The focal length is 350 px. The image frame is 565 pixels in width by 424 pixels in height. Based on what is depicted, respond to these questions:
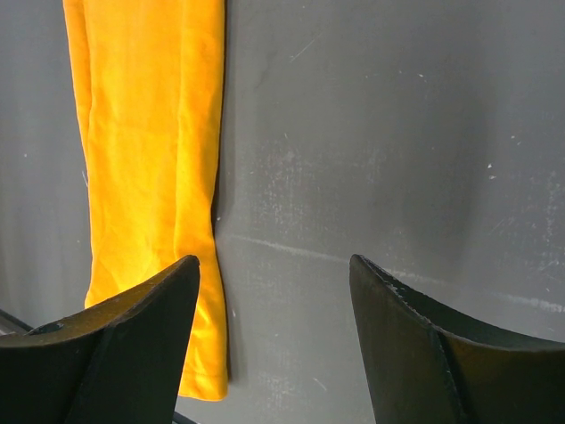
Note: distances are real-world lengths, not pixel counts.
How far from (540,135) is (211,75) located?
17.6cm

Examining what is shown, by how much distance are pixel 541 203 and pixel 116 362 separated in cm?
17.2

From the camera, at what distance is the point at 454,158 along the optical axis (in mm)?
166

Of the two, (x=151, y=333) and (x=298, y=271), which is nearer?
(x=151, y=333)

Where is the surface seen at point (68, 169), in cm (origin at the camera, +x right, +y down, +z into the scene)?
(-21.2, -4.2, 34.3)

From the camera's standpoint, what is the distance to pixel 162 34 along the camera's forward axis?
0.772 ft

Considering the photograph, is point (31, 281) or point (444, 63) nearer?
point (444, 63)

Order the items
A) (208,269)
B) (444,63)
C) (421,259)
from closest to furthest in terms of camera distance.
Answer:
(444,63) < (421,259) < (208,269)

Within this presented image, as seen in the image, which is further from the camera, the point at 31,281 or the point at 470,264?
the point at 31,281

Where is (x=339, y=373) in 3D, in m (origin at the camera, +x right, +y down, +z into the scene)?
(0.037, 0.104, 0.222)

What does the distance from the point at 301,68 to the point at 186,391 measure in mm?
242

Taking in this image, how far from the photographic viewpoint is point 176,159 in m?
0.244

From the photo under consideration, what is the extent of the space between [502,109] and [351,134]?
70 mm

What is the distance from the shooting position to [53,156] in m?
0.353

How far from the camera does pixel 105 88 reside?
0.274m

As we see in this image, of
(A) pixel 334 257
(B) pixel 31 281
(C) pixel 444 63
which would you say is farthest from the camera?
(B) pixel 31 281

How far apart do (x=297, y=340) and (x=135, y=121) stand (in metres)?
0.200

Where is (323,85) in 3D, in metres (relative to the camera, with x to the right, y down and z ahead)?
(0.023, -0.070, 0.194)

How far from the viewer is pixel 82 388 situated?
0.198 feet

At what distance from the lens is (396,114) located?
0.177 m

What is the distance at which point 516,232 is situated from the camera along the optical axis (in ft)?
0.520

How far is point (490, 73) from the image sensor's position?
15.3cm

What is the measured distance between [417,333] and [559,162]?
0.397ft
